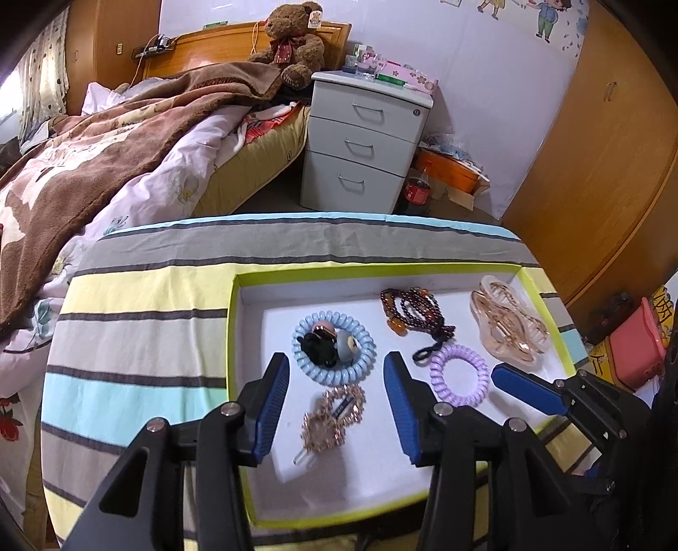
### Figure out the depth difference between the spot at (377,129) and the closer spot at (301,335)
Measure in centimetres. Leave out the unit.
55.9

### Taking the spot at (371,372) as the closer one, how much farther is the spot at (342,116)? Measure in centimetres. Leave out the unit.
55.5

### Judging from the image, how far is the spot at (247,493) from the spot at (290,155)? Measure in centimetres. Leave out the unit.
90.2

